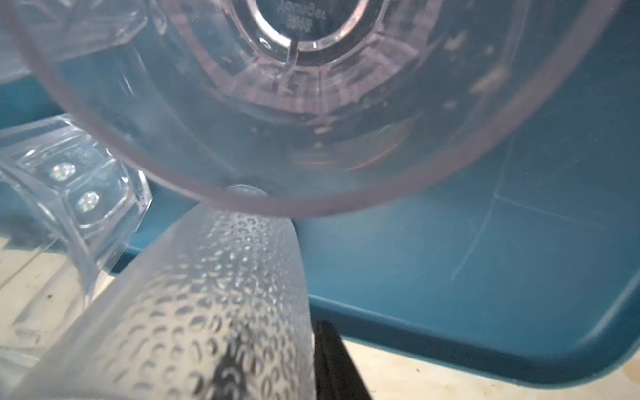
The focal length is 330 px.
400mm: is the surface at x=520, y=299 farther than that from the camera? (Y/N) N
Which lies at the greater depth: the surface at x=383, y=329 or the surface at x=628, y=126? the surface at x=383, y=329
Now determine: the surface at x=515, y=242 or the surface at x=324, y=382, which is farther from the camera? the surface at x=515, y=242
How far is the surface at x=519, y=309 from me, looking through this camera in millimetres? 180mm
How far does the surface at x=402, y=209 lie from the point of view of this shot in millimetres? 156mm
